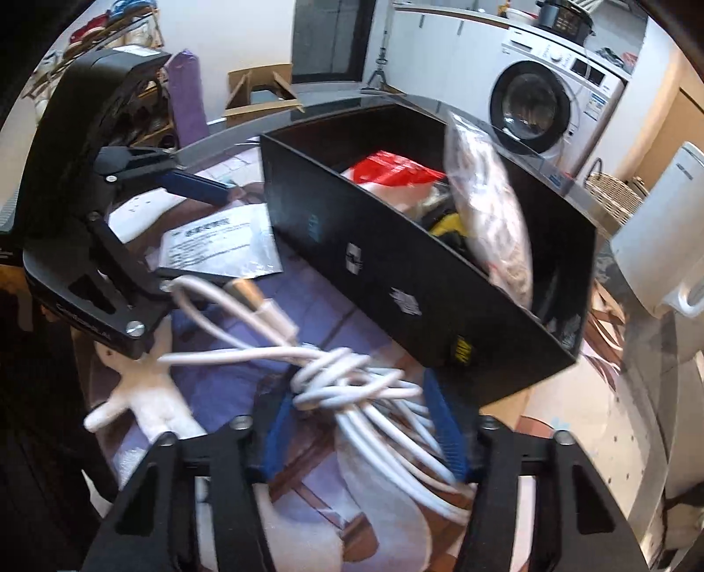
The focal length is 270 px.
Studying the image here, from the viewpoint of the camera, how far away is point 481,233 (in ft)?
0.281

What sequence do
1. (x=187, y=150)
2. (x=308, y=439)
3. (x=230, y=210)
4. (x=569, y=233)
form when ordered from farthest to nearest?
(x=187, y=150), (x=230, y=210), (x=569, y=233), (x=308, y=439)

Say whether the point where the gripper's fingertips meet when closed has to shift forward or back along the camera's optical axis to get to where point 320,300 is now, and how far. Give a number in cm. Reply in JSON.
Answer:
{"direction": "forward", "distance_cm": 2.2}

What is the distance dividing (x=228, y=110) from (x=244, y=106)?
74 mm

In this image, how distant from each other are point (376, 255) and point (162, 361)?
0.115 m

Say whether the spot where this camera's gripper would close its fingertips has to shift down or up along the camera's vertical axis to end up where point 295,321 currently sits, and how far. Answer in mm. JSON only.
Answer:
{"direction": "up", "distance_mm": 27}

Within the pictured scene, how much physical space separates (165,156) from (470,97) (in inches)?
64.46

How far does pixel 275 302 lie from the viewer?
0.483 ft

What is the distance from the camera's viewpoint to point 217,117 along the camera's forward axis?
1.020m

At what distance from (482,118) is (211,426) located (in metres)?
1.658

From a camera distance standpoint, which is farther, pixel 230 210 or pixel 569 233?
pixel 230 210

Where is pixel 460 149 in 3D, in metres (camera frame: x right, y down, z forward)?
(0.047, -0.077, 0.113)

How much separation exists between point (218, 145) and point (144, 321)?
26.7 cm

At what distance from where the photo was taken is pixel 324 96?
1571mm

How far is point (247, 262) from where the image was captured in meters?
0.156

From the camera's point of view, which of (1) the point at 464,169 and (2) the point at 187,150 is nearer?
(1) the point at 464,169

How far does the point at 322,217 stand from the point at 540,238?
5.75 inches

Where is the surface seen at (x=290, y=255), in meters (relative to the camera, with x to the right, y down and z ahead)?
(-0.047, -0.031, 0.164)

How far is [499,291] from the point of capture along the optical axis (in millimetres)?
75

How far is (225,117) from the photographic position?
80.1cm

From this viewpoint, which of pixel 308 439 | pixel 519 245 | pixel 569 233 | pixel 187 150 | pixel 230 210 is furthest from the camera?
pixel 187 150

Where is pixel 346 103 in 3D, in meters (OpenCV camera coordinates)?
(-0.032, -0.346, 0.370)

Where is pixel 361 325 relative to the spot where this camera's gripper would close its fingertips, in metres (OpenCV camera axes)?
(-0.003, -0.025, 0.017)

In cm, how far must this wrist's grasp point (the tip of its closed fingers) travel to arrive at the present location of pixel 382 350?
1.9

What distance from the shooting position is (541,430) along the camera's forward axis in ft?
0.404

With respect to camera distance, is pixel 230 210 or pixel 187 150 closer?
pixel 230 210

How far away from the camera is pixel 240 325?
0.137 m
